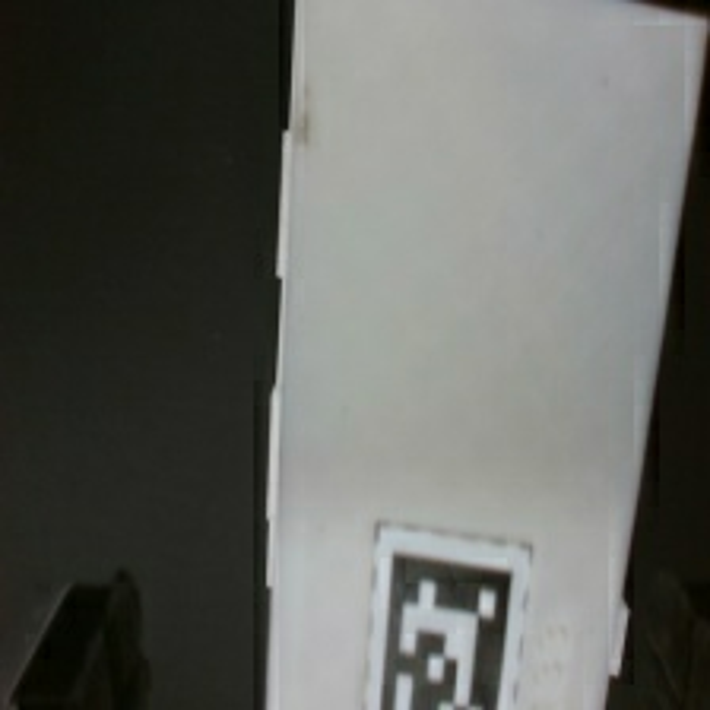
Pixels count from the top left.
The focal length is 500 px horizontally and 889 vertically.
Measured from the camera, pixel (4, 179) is 24.5 centimeters away.
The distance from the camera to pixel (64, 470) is 26.6 centimeters.
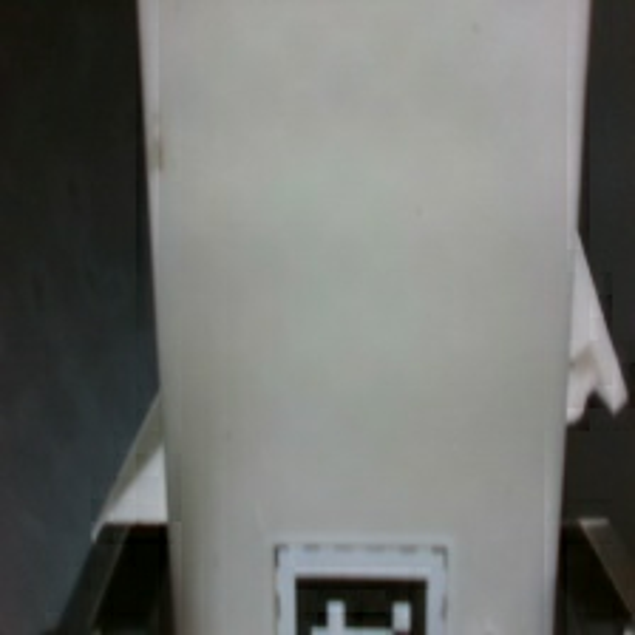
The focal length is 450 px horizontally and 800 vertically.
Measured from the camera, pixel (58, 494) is 26.7 centimeters away.
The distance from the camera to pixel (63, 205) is 23.8 centimeters.
